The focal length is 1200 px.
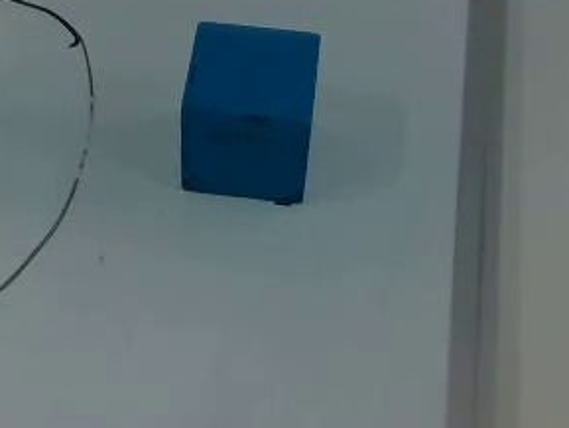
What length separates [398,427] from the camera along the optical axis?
414 millimetres

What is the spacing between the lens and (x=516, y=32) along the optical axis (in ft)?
1.801

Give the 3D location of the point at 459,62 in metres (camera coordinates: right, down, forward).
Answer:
(0.076, -0.066, 0.532)

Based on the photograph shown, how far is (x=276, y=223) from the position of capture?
47.0cm

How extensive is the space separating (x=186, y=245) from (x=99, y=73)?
0.105 meters

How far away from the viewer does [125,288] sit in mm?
447

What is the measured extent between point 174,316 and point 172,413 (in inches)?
1.59

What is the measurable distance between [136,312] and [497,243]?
140 millimetres

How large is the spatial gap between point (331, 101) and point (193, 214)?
85mm

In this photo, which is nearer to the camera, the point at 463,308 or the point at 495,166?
the point at 463,308

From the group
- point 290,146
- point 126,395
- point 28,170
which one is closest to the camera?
point 126,395

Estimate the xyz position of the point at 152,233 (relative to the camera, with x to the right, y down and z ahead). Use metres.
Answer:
(-0.051, 0.008, 0.465)

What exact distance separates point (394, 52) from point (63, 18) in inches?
5.95

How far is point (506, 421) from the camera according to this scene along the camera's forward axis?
420 mm

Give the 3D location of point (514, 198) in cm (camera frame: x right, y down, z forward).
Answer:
(9.0, -0.6, 48.6)

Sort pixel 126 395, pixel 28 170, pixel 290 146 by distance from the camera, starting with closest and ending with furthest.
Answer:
pixel 126 395, pixel 290 146, pixel 28 170

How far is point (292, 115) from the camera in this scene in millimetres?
438

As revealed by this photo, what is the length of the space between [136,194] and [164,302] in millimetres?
55

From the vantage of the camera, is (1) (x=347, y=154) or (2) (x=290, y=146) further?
(1) (x=347, y=154)

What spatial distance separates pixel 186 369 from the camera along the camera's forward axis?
0.425 meters

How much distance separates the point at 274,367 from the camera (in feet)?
1.401

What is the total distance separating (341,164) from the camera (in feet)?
1.612

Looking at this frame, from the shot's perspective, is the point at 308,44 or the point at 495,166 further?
the point at 495,166
